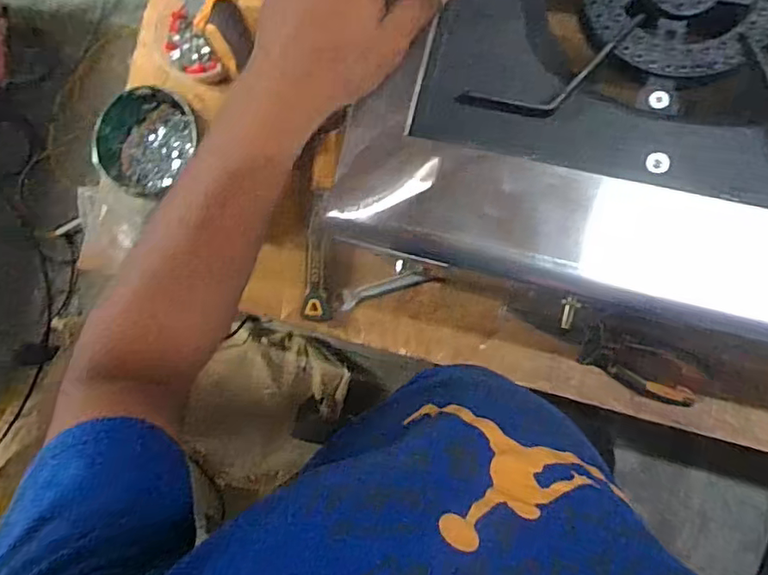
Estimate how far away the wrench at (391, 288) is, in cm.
66.2
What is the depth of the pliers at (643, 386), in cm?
60.5
